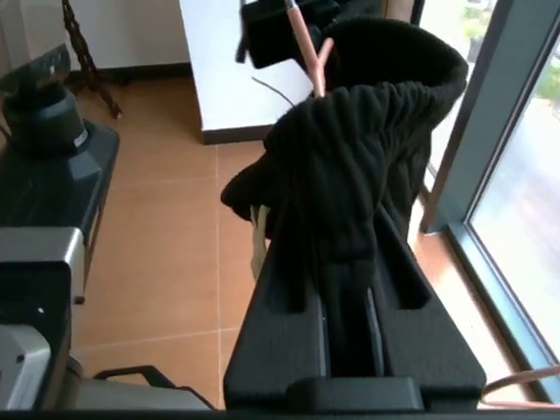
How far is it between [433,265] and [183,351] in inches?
37.42

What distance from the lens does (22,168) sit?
52.3 cm

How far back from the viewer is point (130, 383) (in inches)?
41.55

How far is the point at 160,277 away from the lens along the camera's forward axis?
1.47m

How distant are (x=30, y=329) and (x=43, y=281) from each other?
0.173 ft

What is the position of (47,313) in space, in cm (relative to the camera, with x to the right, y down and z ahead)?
(-24.6, 11.0, 40.8)

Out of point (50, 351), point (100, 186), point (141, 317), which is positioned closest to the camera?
point (50, 351)

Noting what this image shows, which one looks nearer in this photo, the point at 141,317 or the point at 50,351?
the point at 50,351

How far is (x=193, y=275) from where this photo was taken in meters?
1.47

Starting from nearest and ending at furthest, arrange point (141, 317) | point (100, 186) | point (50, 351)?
point (50, 351) < point (100, 186) < point (141, 317)

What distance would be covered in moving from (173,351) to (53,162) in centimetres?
91.9

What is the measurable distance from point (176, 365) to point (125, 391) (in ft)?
0.99

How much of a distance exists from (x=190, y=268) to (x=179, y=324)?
0.766ft

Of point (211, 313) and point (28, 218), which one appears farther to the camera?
point (211, 313)

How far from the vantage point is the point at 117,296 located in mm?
1421

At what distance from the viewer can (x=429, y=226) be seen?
59.95 inches

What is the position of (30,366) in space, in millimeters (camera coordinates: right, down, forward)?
(-231, 146, 357)

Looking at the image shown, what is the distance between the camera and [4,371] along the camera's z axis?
34.9cm

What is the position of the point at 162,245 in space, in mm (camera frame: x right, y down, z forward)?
(-480, 148, 1572)

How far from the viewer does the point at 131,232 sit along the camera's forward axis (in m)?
1.61

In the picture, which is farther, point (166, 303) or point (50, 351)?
point (166, 303)

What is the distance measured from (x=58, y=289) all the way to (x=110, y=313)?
41.79 inches

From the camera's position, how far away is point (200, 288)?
4.702ft
